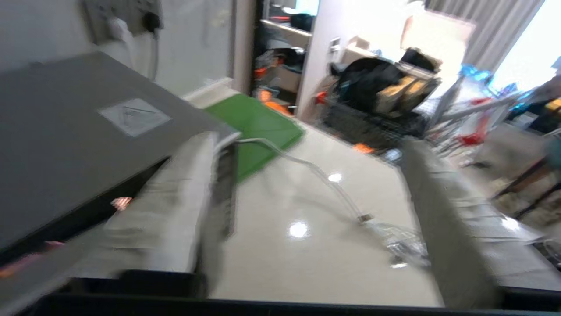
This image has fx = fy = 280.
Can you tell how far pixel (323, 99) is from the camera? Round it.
Its depth is about 138 centimetres.

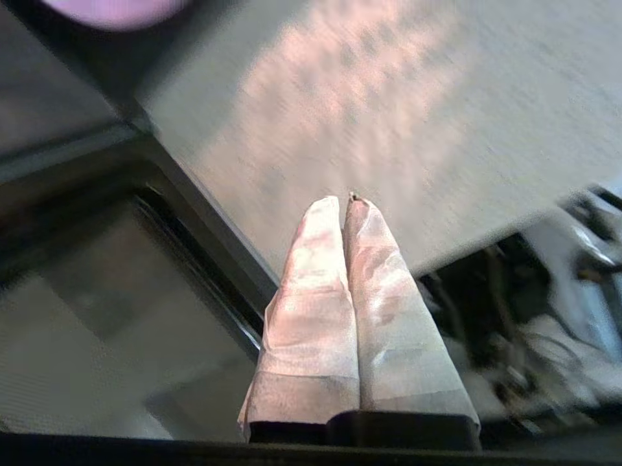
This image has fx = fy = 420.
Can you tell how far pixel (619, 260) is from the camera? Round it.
Its depth is about 82 centimetres.

